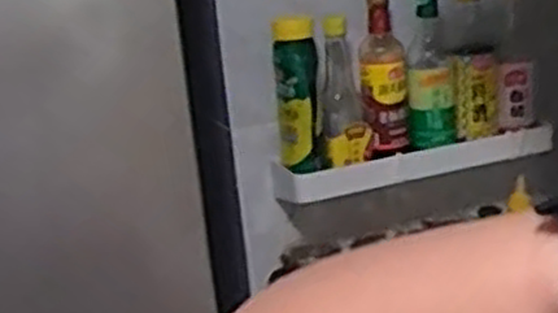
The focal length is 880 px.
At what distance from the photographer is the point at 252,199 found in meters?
1.200

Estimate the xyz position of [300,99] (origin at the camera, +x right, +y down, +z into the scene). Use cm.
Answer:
(2.7, -7.0, 109.4)

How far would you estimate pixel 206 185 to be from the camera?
3.956ft

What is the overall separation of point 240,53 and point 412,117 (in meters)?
0.253

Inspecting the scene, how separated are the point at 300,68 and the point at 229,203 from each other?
10.47 inches

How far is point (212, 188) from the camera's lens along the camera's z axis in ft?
4.002

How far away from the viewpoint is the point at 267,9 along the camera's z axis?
1.225 m

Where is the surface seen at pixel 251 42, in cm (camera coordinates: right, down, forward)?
(-3.8, -15.7, 122.3)

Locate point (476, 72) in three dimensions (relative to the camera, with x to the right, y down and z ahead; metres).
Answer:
(0.264, -0.112, 1.154)

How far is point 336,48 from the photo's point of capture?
3.649ft

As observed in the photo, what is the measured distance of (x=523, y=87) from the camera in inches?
46.95

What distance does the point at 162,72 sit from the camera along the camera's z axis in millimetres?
1303

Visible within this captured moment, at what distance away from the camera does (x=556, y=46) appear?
123.3 centimetres

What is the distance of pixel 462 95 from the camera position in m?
1.158

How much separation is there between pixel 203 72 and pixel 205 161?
0.494 ft

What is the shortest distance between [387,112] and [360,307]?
2.798 feet
